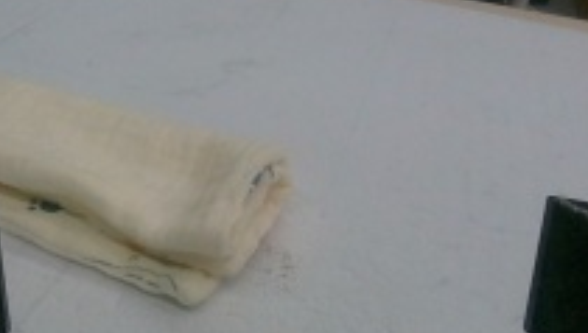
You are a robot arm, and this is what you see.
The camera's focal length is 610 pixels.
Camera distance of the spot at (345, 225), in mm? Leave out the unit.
245
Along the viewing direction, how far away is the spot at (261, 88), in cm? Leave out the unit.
32.5
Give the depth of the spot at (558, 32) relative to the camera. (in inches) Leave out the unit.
17.0
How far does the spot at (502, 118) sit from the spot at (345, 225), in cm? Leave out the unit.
12.7
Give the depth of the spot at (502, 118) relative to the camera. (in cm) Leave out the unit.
32.9
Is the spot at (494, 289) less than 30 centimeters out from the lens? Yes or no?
Yes
